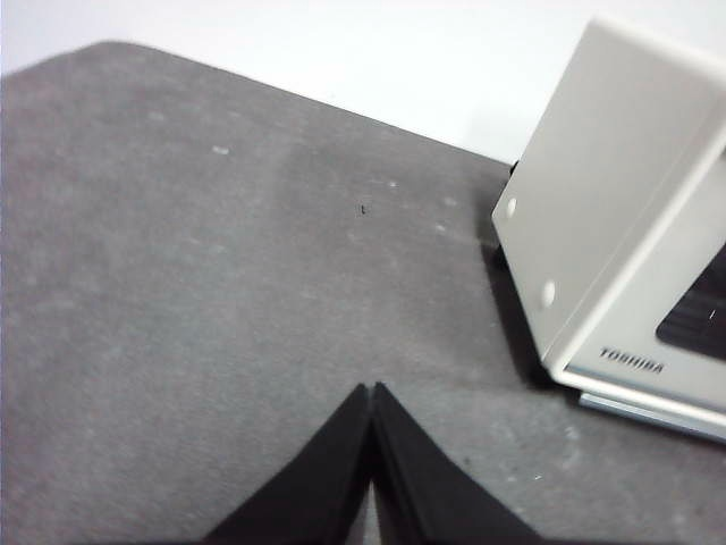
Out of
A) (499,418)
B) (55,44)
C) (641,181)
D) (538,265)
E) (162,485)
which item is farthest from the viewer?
(55,44)

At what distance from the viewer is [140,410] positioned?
23.8cm

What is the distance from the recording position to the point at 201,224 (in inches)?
14.67

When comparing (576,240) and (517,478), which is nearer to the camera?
(517,478)

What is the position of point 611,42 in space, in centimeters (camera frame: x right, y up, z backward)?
(15.9, 15.3, -34.3)

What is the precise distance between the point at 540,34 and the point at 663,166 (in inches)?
18.18

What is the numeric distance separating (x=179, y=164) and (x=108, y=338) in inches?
8.40

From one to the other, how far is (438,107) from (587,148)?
0.39 metres

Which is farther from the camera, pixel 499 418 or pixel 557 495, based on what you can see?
pixel 499 418

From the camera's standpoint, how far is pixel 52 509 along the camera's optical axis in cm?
19.3

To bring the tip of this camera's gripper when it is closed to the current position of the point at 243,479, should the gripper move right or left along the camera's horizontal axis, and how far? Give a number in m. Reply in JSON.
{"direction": "left", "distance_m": 0.057}

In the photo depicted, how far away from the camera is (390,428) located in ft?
0.31

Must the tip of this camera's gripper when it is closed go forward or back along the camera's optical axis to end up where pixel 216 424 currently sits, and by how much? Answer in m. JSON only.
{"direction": "forward", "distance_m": 0.121}

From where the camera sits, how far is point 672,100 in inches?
10.32

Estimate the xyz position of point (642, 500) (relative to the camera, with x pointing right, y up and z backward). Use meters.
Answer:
(0.153, -0.128, -0.291)

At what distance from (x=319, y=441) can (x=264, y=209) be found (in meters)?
0.35

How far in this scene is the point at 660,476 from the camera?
1.022 ft

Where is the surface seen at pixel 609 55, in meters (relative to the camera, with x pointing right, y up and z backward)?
(0.156, 0.143, -0.340)

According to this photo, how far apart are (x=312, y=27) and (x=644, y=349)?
547 millimetres

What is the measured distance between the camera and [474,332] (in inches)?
14.65

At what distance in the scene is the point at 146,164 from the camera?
16.45 inches

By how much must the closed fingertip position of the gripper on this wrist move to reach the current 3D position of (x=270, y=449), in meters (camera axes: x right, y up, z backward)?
(-0.049, -0.053, -0.120)

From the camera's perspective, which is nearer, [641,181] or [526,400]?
[641,181]

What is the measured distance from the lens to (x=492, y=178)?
2.174 feet

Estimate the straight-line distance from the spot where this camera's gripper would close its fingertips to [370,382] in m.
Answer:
0.18

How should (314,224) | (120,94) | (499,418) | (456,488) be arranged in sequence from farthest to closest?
(120,94) → (314,224) → (499,418) → (456,488)

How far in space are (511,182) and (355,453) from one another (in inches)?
15.58
